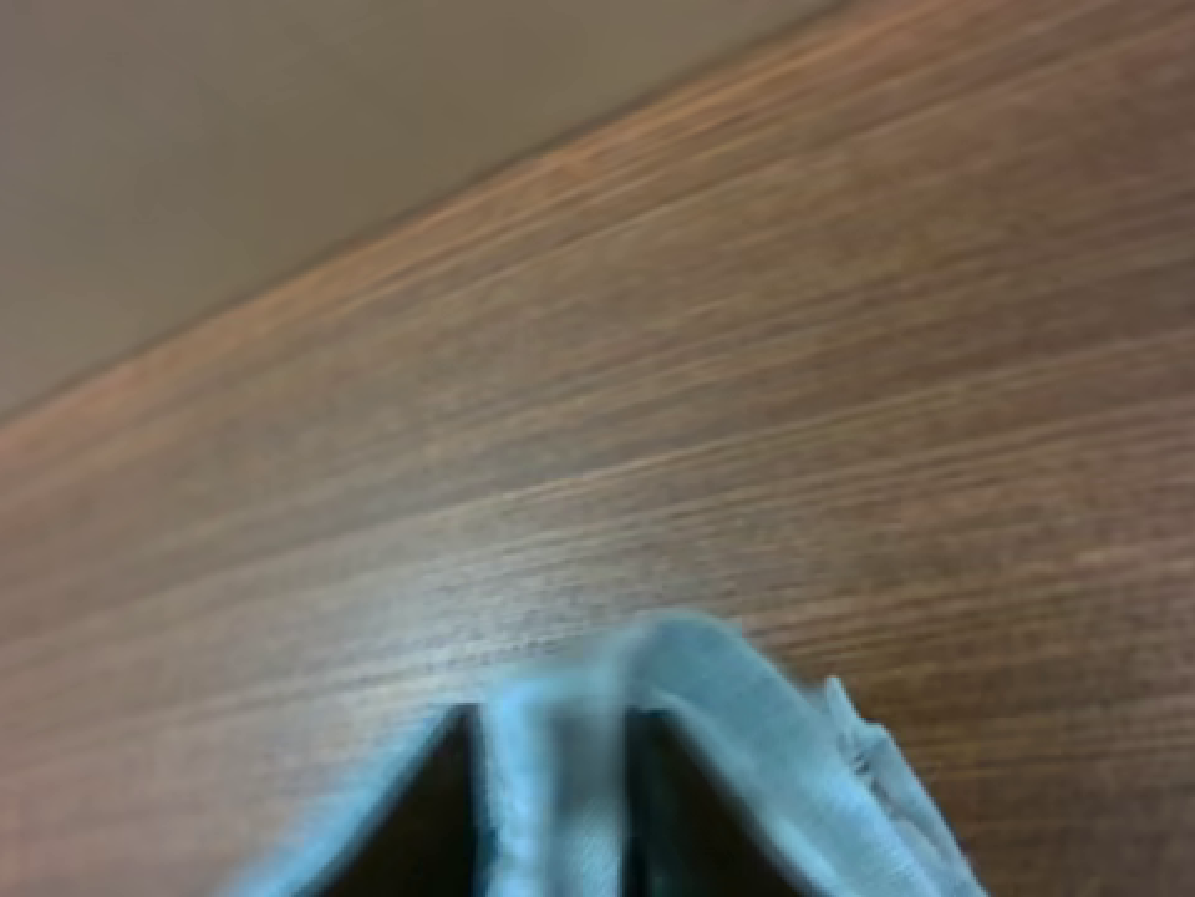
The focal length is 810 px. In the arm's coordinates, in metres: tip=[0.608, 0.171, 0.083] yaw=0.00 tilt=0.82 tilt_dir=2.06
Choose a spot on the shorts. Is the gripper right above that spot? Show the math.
Shorts: at (785, 723)
Spot straight below the gripper: (759, 711)
Gap right in the picture ≈ 0.005 m
Gap up in the picture ≈ -0.002 m
Picture right, in the arm's axes = (cos(yaw), sin(yaw)) = (cos(0.00), sin(0.00)) = (1.000, 0.000)
Picture up, in the arm's axes = (-sin(yaw), cos(yaw)) = (0.000, 1.000)
Move = gap right × picture right + gap up × picture up = 0.005 × (1.000, 0.000) + (-0.002) × (0.000, 1.000) = (0.005, -0.002) m
Target = tip + move = (0.608, 0.171) + (0.005, -0.002) = (0.613, 0.169) m
Length of the move = √(0.005² + (-0.002)²) = 0.005 m
Lined up (within 0.02 m)? 0.005 < 0.02, so yes
